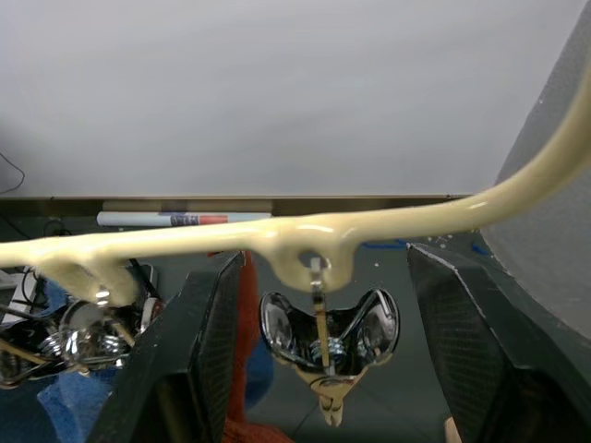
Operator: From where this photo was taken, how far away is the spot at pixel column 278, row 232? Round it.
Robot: About 9cm
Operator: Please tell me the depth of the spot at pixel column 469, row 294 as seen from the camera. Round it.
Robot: About 7cm
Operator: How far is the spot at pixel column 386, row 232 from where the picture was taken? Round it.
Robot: About 9cm
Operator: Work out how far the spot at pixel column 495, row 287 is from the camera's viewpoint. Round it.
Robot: About 7cm
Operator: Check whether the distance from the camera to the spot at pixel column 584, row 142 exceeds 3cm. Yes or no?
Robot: Yes
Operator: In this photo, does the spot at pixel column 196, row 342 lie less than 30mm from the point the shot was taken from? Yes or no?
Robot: No
